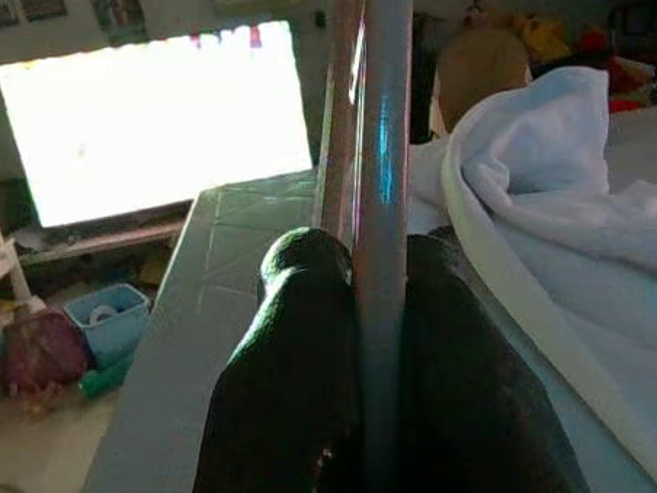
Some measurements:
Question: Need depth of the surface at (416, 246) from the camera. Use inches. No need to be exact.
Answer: Somewhere near 3 inches.

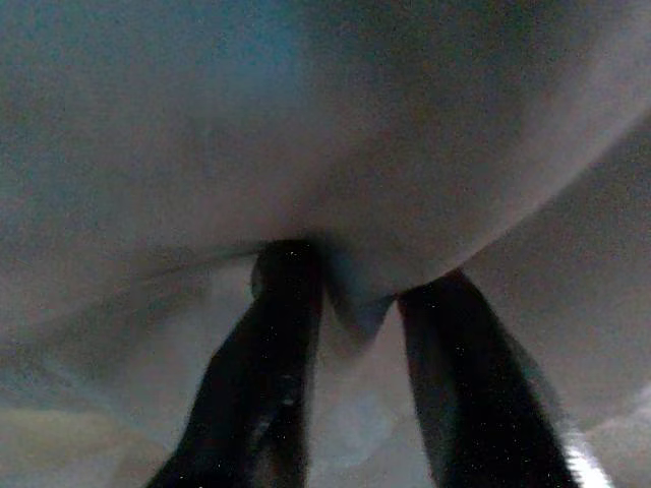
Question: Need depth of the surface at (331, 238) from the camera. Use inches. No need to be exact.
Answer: Somewhere near 3 inches.

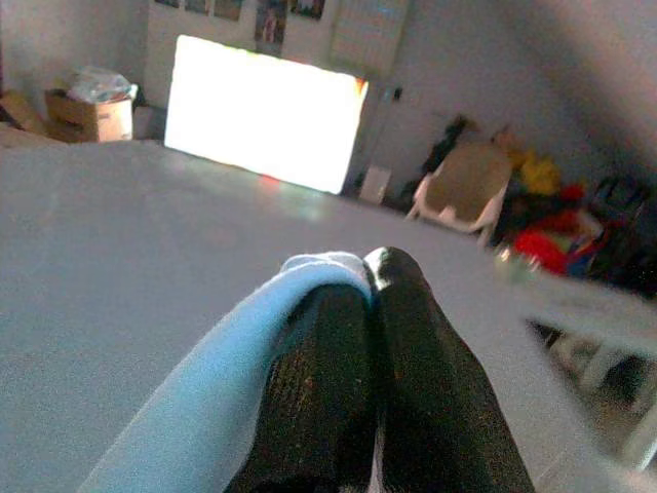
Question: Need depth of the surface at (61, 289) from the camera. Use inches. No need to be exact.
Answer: Somewhere near 11 inches.

